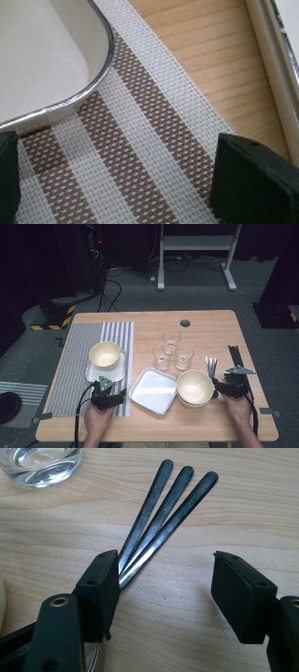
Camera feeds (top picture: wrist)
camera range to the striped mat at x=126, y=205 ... 103 millimeters.
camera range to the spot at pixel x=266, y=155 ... 84 millimeters.
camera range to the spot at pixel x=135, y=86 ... 132 millimeters.
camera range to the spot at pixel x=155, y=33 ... 151 millimeters.
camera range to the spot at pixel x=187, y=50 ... 149 millimeters.
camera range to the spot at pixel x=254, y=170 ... 79 millimeters.
